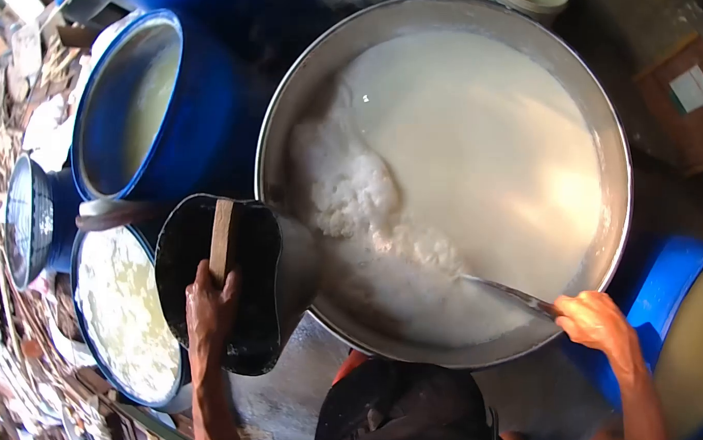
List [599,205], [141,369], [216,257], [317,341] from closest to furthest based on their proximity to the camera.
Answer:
[216,257], [599,205], [141,369], [317,341]

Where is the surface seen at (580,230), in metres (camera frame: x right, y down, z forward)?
(0.546, 0.011, 0.608)

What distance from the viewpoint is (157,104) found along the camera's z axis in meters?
0.853

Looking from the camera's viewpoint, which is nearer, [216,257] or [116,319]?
[216,257]

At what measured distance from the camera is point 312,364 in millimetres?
1480

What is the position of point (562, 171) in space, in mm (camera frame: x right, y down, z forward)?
(499, -129, 623)

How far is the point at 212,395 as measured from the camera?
1.184ft

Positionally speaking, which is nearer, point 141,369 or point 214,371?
point 214,371

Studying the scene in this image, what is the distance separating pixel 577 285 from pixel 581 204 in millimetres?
194

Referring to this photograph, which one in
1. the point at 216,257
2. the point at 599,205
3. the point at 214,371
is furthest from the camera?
the point at 599,205

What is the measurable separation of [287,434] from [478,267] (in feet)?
5.168

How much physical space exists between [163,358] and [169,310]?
11.05 inches

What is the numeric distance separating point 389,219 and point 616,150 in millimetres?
551

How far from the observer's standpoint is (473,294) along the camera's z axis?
0.661 meters

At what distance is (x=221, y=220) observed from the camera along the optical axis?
1.431 ft

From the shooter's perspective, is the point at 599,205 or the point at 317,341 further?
the point at 317,341

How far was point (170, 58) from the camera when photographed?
83.0cm

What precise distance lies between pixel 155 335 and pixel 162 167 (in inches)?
16.18

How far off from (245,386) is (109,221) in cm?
134.9

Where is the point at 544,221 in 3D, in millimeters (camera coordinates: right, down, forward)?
(448, -7, 637)

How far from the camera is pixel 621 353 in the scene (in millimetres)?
277

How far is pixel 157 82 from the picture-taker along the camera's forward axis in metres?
0.842

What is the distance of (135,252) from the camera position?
641mm
